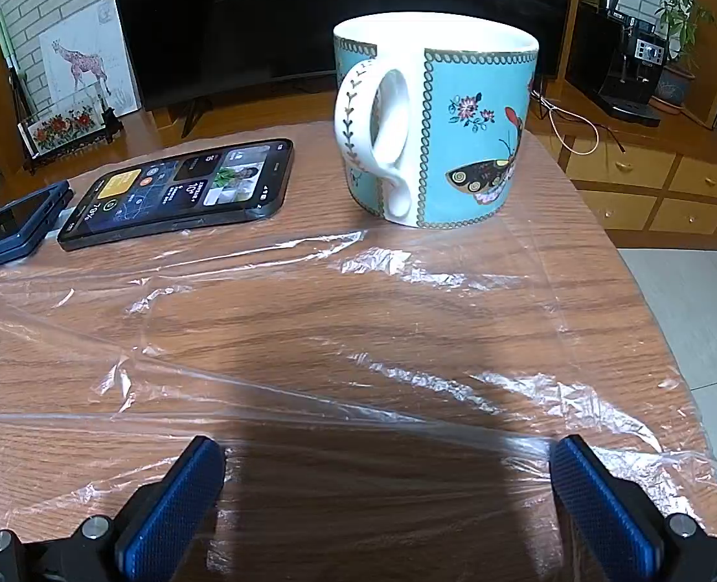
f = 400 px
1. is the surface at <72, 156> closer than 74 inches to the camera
yes
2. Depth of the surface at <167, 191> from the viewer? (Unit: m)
0.199 meters
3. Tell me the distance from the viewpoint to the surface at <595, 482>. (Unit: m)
0.071 meters
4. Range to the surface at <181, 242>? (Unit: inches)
7.0 inches
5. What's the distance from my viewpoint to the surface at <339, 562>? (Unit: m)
0.087 meters
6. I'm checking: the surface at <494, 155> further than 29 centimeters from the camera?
no
